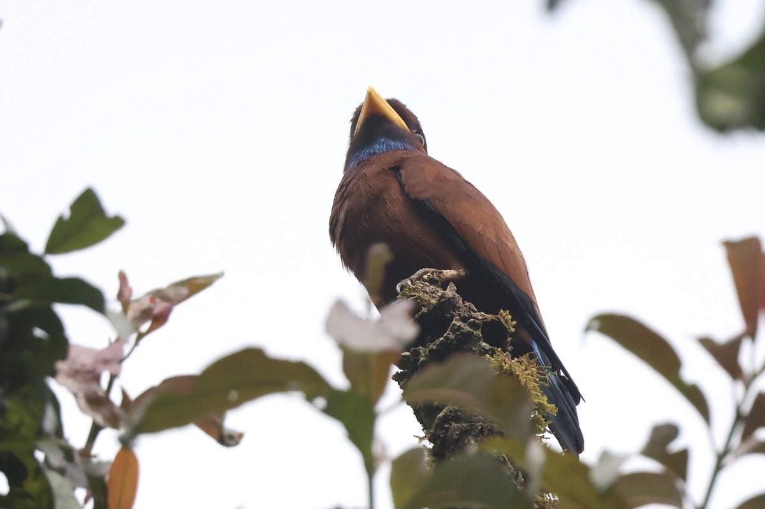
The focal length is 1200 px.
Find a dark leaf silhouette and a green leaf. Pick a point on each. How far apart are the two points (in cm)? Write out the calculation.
Dark leaf silhouette: at (649, 353), depth: about 53.5 cm
Green leaf: at (231, 388), depth: about 52.4 cm
Gap across the image: about 18.6 cm
Depth gap = 53.5 - 52.4 = 1.1 cm
Distance = sqrt(gap across the image^2 + depth gap^2) = sqrt(18.6^2 + 1.1^2) = 18.6 cm
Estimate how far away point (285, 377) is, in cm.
52.1
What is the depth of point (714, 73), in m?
0.445
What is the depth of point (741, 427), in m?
0.522
